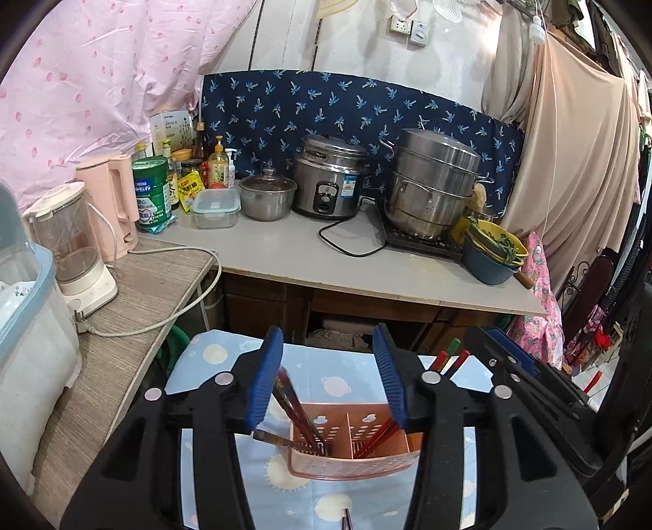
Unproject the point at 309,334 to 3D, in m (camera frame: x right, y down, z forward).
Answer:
(-0.078, 0.318, 1.115)

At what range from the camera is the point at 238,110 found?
0.884 m

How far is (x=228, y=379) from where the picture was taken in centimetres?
7.8

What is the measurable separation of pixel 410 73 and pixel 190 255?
1127mm

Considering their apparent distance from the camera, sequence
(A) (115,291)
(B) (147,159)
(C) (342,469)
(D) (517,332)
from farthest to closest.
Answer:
(D) (517,332) > (B) (147,159) > (A) (115,291) > (C) (342,469)

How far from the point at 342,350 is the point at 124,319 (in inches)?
36.16

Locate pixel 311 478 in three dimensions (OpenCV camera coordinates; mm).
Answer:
(-21, 299, 256)

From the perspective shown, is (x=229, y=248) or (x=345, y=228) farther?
(x=345, y=228)

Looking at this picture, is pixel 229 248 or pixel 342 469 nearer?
pixel 342 469

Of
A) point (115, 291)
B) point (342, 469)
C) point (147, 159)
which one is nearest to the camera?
point (342, 469)

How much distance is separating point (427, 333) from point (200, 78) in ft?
4.643

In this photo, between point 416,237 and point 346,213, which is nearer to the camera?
point 416,237

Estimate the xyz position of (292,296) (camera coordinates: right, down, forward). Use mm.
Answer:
(-109, 101, 778)

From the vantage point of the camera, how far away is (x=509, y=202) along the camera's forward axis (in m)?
0.887

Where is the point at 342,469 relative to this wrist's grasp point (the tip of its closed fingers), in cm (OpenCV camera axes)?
(1.8, 19.6, 8.3)

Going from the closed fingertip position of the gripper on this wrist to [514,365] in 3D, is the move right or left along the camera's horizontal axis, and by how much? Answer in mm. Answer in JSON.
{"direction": "right", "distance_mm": 114}

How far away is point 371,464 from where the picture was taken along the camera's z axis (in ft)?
0.653

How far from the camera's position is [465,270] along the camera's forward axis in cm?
74.9

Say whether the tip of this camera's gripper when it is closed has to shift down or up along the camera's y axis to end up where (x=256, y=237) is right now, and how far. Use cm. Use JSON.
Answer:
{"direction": "up", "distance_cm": 11.1}

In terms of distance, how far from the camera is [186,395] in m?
0.073

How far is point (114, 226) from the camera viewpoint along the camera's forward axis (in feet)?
1.379

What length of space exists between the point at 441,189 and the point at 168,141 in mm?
871

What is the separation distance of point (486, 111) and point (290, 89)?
91.7 centimetres

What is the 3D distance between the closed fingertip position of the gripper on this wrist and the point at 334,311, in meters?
0.656

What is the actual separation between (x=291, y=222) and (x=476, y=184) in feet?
2.278

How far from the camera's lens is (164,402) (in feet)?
0.207

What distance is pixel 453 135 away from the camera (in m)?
0.876
